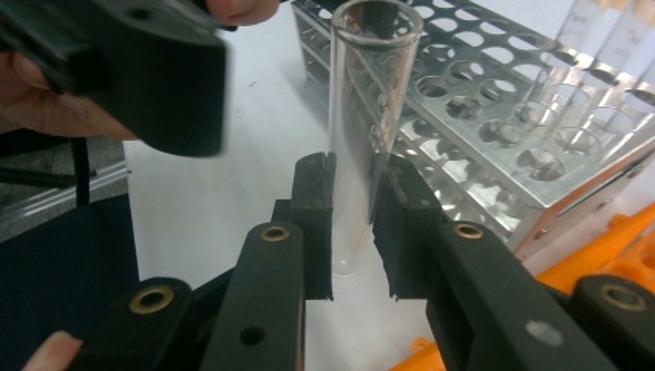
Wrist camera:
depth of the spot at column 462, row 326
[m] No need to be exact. Close to 0.07 metres.
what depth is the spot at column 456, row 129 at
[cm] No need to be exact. Somewhere near 16 centimetres.
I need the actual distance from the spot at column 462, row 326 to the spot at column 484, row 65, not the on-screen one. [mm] It's about 172 millimetres.
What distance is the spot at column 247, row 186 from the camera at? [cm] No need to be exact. The depth is 25 centimetres.
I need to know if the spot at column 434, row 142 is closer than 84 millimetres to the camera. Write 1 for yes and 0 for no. 0
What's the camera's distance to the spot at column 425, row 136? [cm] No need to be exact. The depth is 19 centimetres.
